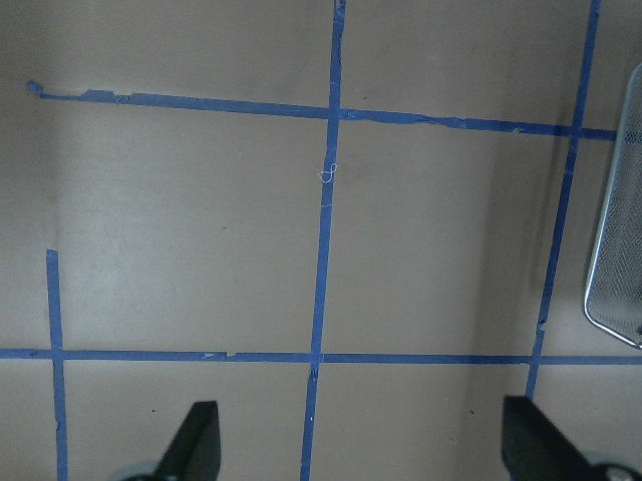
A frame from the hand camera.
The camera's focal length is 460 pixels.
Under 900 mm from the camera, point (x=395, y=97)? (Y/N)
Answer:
Y
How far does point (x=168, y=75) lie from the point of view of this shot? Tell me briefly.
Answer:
Seen from the camera, point (x=168, y=75) lies at a depth of 394 mm.
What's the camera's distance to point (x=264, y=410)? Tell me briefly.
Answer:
Along the camera's viewing axis, point (x=264, y=410) is 468 mm out.
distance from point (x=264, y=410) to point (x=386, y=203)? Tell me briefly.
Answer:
The 3D distance between point (x=264, y=410) and point (x=386, y=203) comes to 241 mm.
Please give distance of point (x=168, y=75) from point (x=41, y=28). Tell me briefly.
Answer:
Straight-line distance, point (x=168, y=75) to point (x=41, y=28): 105 mm.
